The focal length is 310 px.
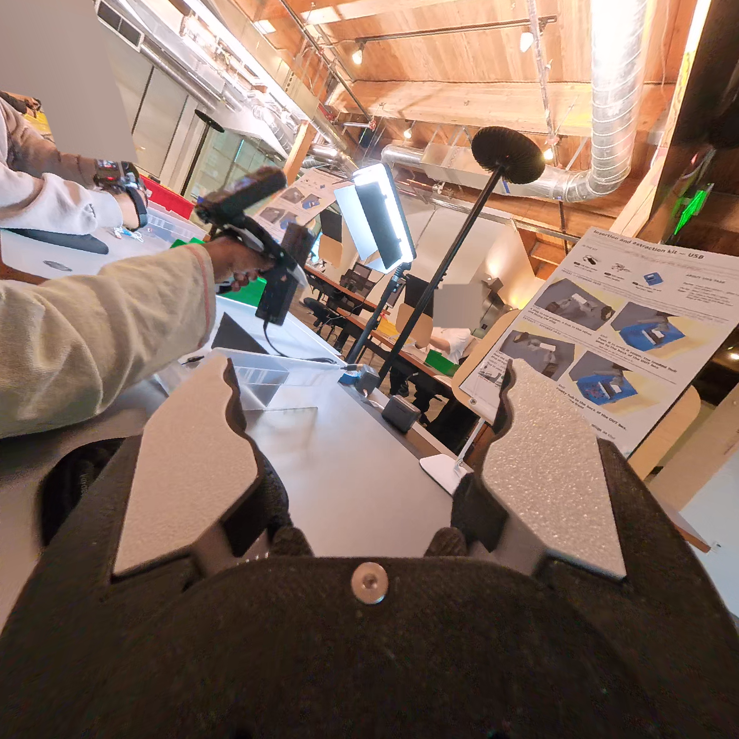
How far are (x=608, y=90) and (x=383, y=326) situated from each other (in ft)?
6.40

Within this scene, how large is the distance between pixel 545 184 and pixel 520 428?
12.760ft

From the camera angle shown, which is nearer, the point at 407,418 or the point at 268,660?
the point at 268,660

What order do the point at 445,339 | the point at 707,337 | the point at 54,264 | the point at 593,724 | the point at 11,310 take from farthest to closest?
the point at 445,339, the point at 54,264, the point at 707,337, the point at 11,310, the point at 593,724

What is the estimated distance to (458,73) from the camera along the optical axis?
3383mm

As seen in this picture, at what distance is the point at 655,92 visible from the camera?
8.017 feet

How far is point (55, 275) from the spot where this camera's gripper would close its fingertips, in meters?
0.63

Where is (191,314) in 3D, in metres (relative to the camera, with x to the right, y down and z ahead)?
(-0.200, -0.062, 0.348)

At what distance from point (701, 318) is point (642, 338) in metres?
0.08

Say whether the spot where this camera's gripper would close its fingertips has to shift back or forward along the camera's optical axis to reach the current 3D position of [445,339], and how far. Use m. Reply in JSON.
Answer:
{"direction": "forward", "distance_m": 2.382}

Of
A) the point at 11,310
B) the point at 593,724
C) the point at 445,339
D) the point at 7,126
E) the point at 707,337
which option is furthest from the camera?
the point at 445,339

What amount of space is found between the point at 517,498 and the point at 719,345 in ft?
2.13

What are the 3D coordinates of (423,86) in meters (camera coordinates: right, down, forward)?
(0.659, -3.431, 3.753)

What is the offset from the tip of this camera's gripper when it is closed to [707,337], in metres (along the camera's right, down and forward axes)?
(0.529, -0.042, 0.341)

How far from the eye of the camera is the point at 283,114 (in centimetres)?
490.9

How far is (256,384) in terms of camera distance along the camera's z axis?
43.0 centimetres

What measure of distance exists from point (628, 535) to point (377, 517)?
379 millimetres

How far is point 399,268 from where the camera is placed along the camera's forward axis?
3.421 feet

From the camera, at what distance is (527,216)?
4.76 metres

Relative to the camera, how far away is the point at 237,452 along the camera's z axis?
0.255 ft

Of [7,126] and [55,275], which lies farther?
[7,126]

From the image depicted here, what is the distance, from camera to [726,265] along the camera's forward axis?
0.51 m

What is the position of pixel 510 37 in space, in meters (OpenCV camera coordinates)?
(1.235, -2.914, 2.722)

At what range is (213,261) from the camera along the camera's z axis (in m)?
0.39

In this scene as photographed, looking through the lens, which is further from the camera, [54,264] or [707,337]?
[54,264]

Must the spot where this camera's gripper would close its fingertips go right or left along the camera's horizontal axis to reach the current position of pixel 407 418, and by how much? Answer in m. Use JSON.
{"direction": "right", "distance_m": 0.088}

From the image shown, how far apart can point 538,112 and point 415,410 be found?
3.64 meters
